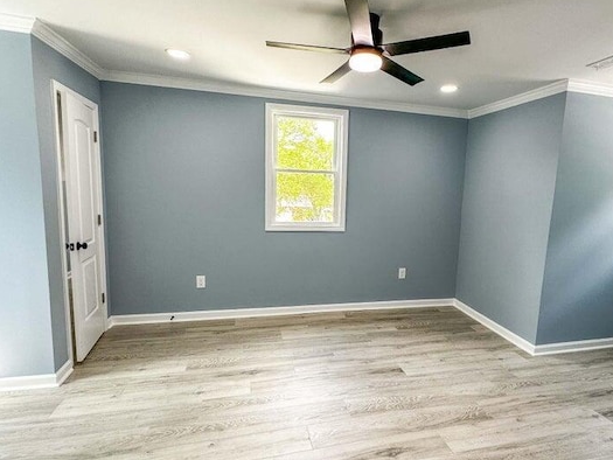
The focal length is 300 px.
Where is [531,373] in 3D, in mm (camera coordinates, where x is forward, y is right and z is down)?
(2463, 1842, 1162)

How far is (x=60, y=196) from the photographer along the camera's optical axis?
2167 mm

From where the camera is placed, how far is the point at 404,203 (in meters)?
3.56

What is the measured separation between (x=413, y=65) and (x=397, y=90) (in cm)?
65

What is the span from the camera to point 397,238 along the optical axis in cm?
361

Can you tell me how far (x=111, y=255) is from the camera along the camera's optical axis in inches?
119

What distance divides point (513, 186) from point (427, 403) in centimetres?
223

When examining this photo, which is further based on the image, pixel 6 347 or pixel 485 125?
pixel 485 125

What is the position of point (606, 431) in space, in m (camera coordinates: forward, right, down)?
(1.87, 1.86, 1.24)

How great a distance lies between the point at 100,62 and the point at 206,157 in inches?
43.7

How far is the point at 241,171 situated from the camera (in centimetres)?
314

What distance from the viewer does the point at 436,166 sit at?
140 inches

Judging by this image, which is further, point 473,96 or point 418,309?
point 418,309

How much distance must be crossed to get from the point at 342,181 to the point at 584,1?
7.45ft

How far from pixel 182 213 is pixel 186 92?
1183mm

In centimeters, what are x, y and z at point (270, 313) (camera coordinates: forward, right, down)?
(343, -40, 93)

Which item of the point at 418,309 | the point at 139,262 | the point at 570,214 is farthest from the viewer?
the point at 418,309

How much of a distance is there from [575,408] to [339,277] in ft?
7.15

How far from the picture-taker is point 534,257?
108 inches

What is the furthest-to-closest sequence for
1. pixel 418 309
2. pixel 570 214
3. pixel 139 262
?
pixel 418 309 → pixel 139 262 → pixel 570 214

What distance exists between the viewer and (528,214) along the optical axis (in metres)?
2.79

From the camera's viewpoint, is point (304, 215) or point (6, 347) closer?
point (6, 347)

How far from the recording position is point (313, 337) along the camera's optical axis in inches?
117
